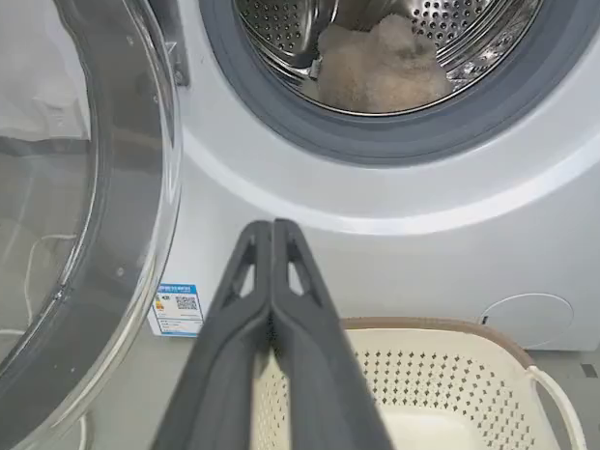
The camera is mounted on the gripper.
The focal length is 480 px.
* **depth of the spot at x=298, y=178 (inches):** 19.9
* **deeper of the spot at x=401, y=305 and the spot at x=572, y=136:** spot at x=401, y=305
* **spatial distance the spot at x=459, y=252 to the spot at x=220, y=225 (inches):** 10.6
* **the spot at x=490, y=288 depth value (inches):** 22.5
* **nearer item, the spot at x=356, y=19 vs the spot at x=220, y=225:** spot at x=220, y=225
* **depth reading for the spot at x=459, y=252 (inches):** 21.1
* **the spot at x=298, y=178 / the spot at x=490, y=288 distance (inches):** 10.5
